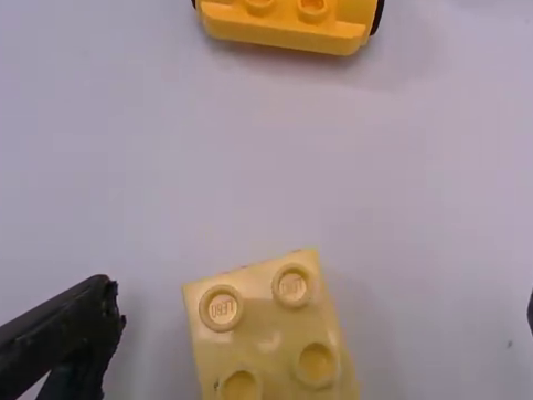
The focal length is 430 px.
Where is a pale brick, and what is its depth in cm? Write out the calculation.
Position in the image: (265, 316)
Edge pixels: (194, 351), (338, 323)
Span in the image = √((338 − 194)² + (351 − 323)²) = 147 px
True span ≈ 3.2 cm
Depth = focal length × true span / span in the image = 430 × 3.2 / 147 = 9.4 cm
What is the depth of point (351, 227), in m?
0.127
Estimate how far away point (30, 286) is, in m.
0.110
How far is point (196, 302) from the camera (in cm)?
9.6
